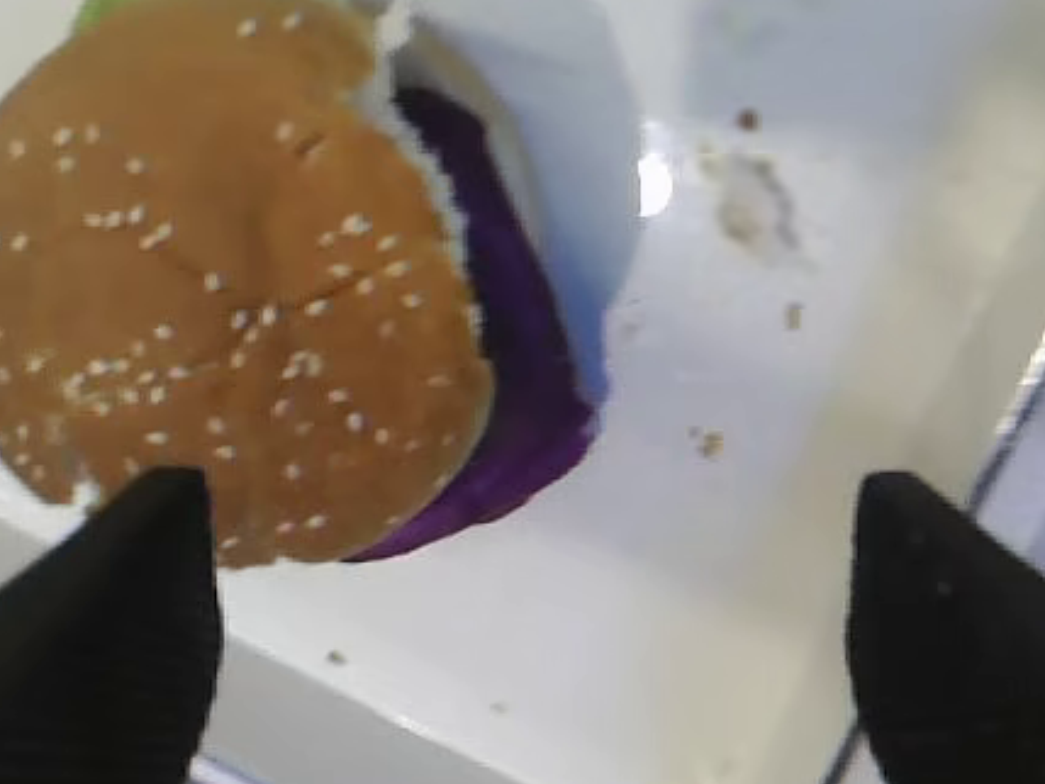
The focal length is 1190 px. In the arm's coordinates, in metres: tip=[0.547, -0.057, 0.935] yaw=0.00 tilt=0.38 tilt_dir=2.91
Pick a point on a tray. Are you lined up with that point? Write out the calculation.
Tray: at (595, 673)
Going straight down, the gripper lands at: (739, 260)
Offset right in the image ~ -0.025 m
Offset up in the image ~ -0.095 m
Image right, in the arm's axes = (cos(yaw), sin(yaw)) = (cos(0.00), sin(0.00)) = (1.000, 0.000)
Image up, in the arm's axes = (-sin(yaw), cos(yaw)) = (0.000, 1.000)
Move = offset right * image right + offset up * image up = -0.025 * (1.000, 0.000) + (-0.095) * (0.000, 1.000) = (-0.025, -0.095) m
Target = tip + move = (0.547, -0.057) + (-0.025, -0.095) = (0.522, -0.152) m
Distance to move = sqrt((-0.025)**2 + (-0.095)**2) = 0.098 m
Lined up (within 0.02 m)? 0.098 >= 0.02, so no
